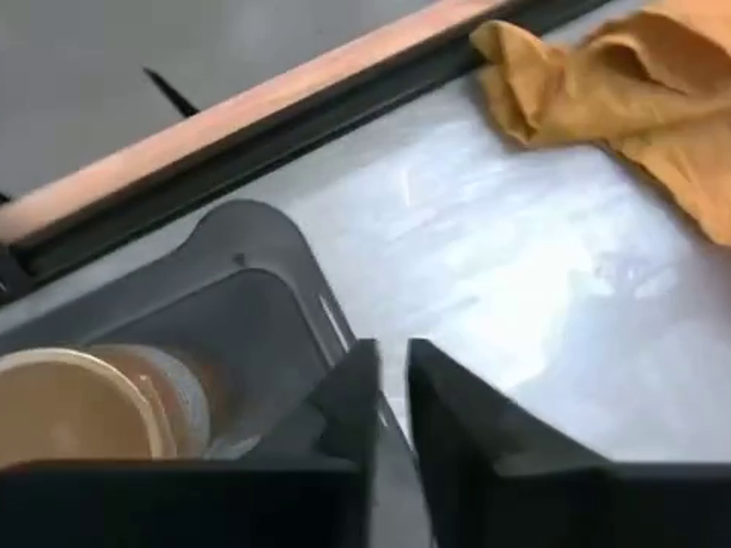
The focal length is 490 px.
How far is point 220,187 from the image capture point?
0.800 feet

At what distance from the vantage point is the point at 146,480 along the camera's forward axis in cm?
3.3

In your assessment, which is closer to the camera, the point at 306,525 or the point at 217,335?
the point at 306,525

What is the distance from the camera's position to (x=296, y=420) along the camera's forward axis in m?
0.067

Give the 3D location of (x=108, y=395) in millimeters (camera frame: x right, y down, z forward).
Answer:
(-70, 33, 131)

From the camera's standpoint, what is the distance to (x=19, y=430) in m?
0.129

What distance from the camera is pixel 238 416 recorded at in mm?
234

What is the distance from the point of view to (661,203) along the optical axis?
276mm

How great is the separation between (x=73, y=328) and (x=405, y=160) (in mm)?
186

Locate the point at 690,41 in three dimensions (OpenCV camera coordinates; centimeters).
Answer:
(16.0, -11.4, 24.7)

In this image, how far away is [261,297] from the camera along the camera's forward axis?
0.244 m

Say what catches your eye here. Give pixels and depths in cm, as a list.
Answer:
- grey tray [242, 289]: 24.3 cm
- tan-lidded jar [51, 426]: 13.0 cm

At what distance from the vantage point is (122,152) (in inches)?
9.66

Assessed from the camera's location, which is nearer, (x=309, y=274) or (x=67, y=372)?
(x=67, y=372)

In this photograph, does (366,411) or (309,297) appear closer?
(366,411)

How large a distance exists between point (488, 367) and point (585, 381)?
0.172 feet

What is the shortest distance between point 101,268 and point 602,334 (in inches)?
10.21

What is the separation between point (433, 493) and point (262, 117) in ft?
0.683
